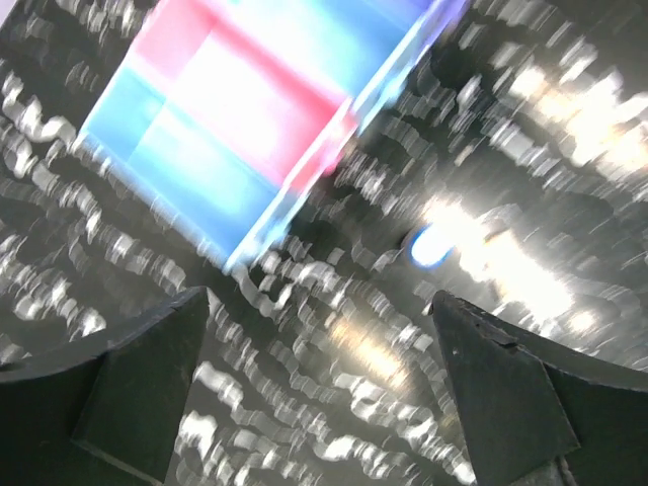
Operator: what depth is pixel 446,27 at
Roughly is fine. Reply in plain English.
Robot: The picture puts pixel 446,27 at a depth of 0.33 meters.
Operator: Would you say pixel 76,108 sits under 0.6 meters away from the camera? (Y/N)
Robot: Y
Operator: i need the depth for pixel 503,168
Roughly is fine. Reply in plain English.
Robot: The range from the camera to pixel 503,168 is 0.34 meters.
Operator: How far back from the lens is pixel 286,363? Roughly is fine. Reply in plain English.
Robot: The camera is separated from pixel 286,363 by 0.37 meters.
Operator: In this photo, does pixel 405,471 lie less than 0.2 meters from the point the shot was taken from? (Y/N)
Robot: N
Operator: the depth at pixel 461,147? Roughly is fine. Reply in plain English.
Robot: Pixel 461,147 appears at a camera distance of 0.35 meters.
Operator: Checking: how far is pixel 453,127 from my camera right now? Roughly is fine. Reply in plain English.
Robot: The distance from the camera to pixel 453,127 comes out to 0.35 meters.
